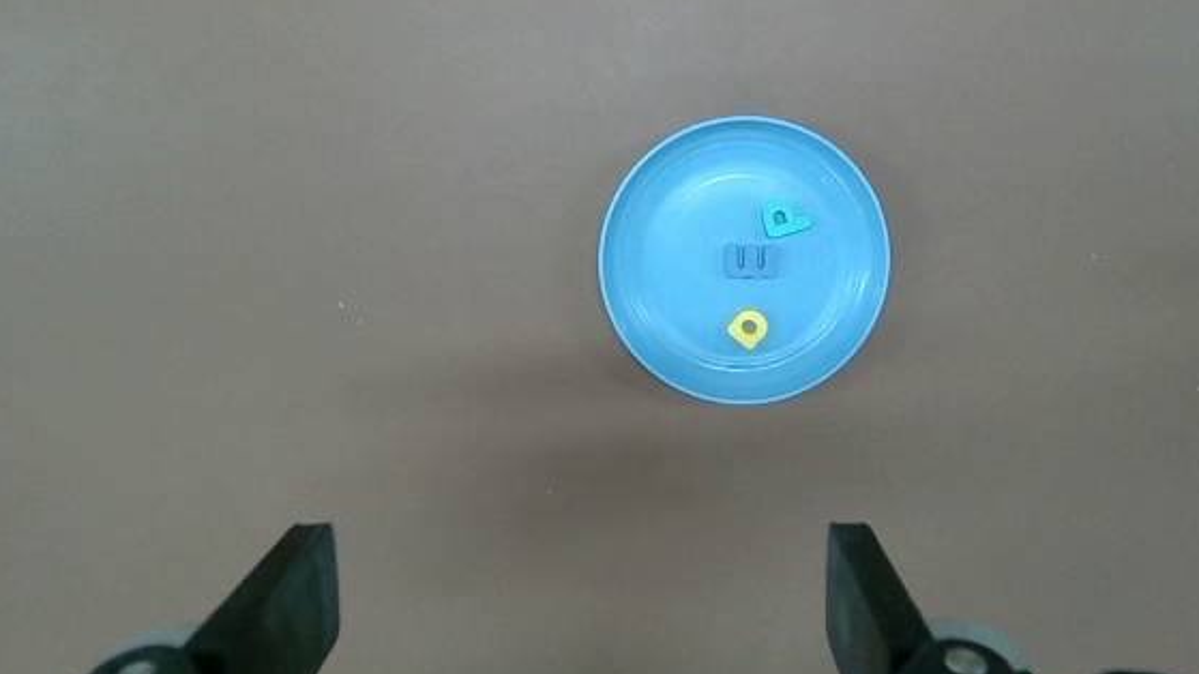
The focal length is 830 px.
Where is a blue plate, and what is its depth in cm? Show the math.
Position in the image: (743, 262)
Edges: (599, 259), (889, 259)
Span in the image = 889 - 599 = 290 px
Physical span ≈ 19.6 cm
Depth = focal length · physical span / span in the image = 830 · 19.6 / 290 = 56.1 cm
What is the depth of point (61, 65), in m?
0.581
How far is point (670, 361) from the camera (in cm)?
57.7
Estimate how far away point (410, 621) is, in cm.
61.2
